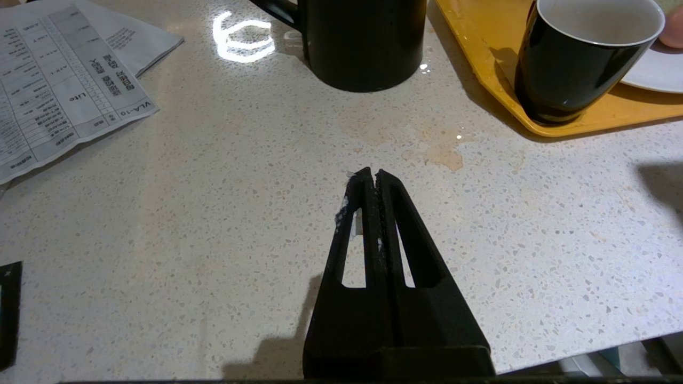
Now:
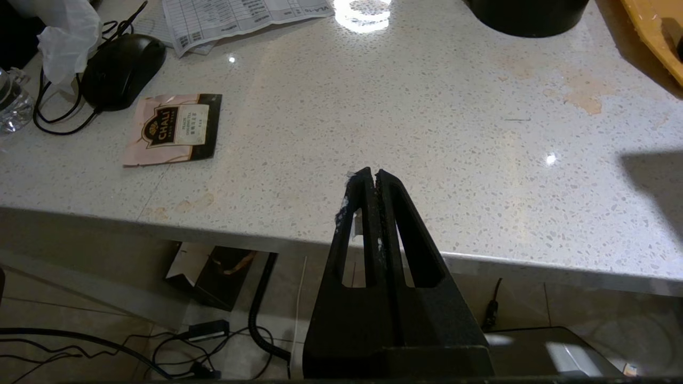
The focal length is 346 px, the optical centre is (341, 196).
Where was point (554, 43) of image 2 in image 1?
[402, 92]
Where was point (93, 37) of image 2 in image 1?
out of view
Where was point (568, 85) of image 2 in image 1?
[425, 141]
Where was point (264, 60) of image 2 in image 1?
[78, 193]
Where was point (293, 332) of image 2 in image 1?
out of view
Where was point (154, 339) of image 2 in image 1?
out of view
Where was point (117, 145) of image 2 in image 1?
out of view
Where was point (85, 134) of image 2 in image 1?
out of view
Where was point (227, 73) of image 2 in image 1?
[29, 225]
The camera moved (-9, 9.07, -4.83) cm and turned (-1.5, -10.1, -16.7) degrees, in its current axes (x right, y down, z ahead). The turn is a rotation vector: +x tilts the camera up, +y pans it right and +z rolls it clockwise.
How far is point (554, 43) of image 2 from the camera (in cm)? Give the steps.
Same point in image 1: (402, 92)
Lens distortion: small
With the camera's turn undone = (402, 92) rotated by (1.5, 10.1, 16.7) degrees = (499, 109)
Parallax in y = 109 − 43 = 66 px
Pixels from centre = 109 − 196 = -87 px
Depth = (focal length × move down − pixels from centre × move ahead) ÷ parallax = (346 × 9.07 − (-87) × (-4.83)) ÷ 66 = (3138.22 − 420.21) ÷ 66 = 2718.01 ÷ 66 = 41.2 cm
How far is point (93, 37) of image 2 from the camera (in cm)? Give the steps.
Same point in image 1: out of view, so can't triangulate
Depth ≈ 40.3 cm
